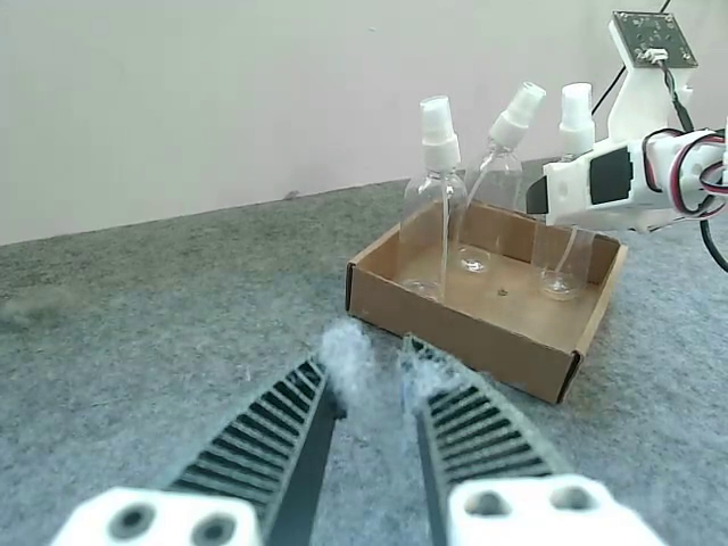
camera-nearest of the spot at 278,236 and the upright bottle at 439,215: upright bottle at 439,215
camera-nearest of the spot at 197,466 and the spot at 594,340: spot at 197,466
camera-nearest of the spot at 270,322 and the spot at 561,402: spot at 561,402
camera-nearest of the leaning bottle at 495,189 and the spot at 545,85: leaning bottle at 495,189
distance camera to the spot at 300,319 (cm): 35.1
